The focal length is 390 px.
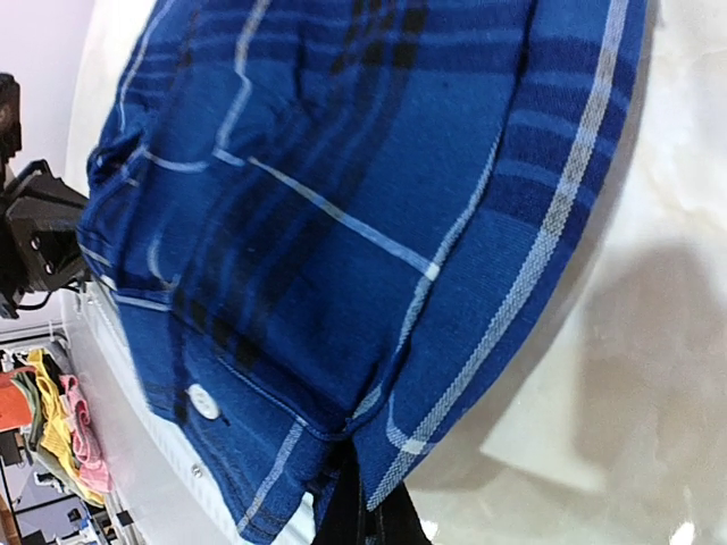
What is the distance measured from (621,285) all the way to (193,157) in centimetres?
13.6

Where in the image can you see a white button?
(202,400)

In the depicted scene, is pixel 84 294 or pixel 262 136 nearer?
pixel 262 136

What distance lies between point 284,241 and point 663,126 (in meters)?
0.099

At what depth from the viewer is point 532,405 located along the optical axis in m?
0.094

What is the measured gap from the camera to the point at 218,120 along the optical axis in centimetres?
12.0

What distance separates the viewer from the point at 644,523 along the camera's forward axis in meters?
0.073

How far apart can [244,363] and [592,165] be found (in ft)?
0.306

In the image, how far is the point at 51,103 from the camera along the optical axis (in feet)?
1.486

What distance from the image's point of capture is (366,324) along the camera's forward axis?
0.088 meters

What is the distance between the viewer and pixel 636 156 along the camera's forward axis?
72mm

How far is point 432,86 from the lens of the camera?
0.276ft

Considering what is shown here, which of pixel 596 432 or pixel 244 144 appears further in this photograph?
pixel 244 144

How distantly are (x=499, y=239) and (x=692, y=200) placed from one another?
4.9 cm

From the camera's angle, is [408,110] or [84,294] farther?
[84,294]

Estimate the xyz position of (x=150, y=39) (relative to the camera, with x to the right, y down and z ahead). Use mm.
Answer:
(-125, -135, 174)

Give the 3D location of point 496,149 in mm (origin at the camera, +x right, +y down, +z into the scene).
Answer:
(28, -26, 76)

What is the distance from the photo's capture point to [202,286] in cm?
10.2
